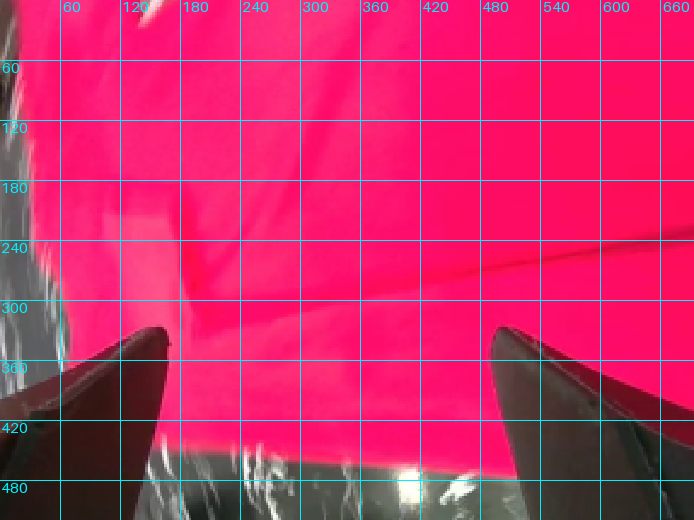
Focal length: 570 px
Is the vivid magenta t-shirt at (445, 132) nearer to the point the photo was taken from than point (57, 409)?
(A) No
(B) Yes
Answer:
A
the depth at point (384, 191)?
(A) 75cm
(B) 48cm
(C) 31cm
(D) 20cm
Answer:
C
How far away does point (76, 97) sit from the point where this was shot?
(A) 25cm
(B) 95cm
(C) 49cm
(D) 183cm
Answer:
C
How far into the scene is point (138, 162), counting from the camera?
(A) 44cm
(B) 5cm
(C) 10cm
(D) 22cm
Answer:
A
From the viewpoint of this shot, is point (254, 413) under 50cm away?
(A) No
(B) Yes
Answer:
B
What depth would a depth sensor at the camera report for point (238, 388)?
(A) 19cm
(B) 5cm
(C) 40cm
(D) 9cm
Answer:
C
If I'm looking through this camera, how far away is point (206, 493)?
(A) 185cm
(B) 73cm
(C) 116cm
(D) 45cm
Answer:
D
